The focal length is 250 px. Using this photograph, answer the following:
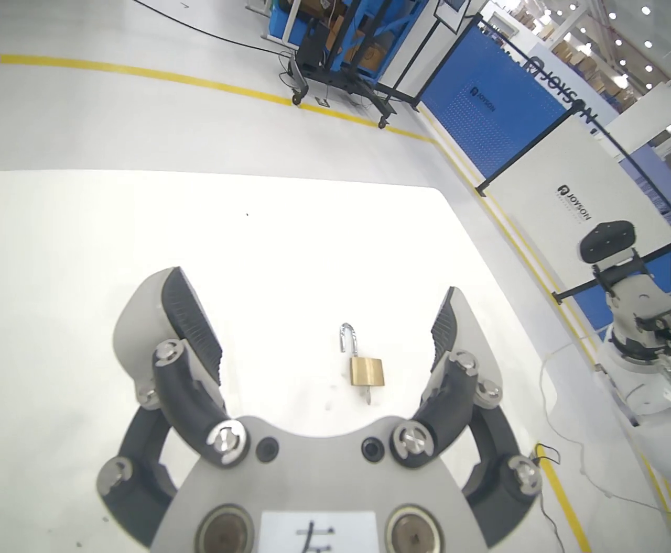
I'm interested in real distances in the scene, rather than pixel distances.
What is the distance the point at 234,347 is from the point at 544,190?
322.6cm

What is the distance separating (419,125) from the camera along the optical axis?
2.89 metres

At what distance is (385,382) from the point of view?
33.5cm

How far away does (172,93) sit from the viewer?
1390 millimetres

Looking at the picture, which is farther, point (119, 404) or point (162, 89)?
point (162, 89)

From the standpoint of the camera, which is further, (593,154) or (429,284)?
(593,154)

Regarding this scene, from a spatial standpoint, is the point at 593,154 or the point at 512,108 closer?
the point at 593,154

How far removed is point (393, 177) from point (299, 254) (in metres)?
1.97

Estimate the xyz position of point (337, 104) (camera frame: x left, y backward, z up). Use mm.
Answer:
(-111, -2204, 1549)

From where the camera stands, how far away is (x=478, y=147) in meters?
2.73

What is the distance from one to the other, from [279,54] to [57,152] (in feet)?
6.75

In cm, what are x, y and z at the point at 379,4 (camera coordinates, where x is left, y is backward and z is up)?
(-43.6, -185.6, 219.8)

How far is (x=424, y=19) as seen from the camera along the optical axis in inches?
87.28

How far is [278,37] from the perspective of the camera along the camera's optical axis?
2.26m

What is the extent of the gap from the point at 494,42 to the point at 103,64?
11.043ft

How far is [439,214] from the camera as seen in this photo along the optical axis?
0.62 m

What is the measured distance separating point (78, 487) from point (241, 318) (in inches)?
7.36

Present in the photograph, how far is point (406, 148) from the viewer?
245.3 centimetres

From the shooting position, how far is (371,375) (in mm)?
321

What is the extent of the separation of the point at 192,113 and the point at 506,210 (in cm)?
305.8

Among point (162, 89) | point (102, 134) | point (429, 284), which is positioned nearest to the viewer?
point (429, 284)

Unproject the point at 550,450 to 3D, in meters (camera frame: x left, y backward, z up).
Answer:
(-1.494, -1.524, -1.150)

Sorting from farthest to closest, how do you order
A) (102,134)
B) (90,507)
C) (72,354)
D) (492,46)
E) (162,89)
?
(492,46)
(162,89)
(102,134)
(72,354)
(90,507)
